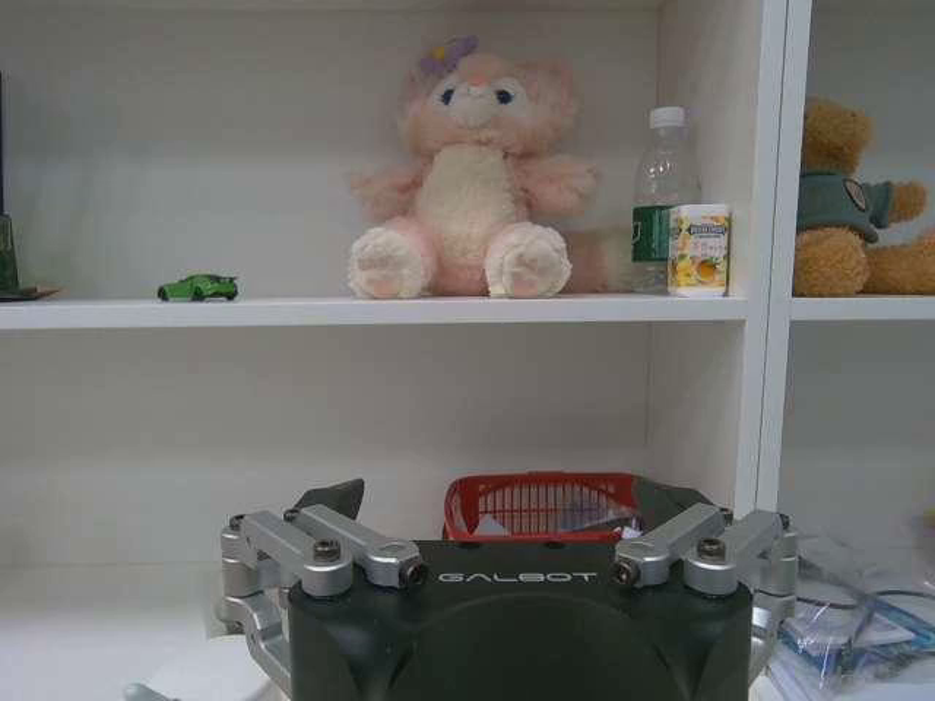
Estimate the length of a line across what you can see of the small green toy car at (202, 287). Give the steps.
True size ≈ 7.5 cm
Edge pixels: (159, 287), (237, 287)
Size in pixels = 237 − 159 = 78 px
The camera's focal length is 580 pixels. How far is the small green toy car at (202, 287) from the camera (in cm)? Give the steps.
Depth = focal length × true size / size in pixels = 580 × 7.5 / 78 = 55.8 cm
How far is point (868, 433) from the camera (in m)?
0.739
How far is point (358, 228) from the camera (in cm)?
68.8
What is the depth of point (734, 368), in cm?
49.7
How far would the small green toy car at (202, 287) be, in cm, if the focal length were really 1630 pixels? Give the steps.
Depth = focal length × true size / size in pixels = 1630 × 7.5 / 78 = 156.7 cm
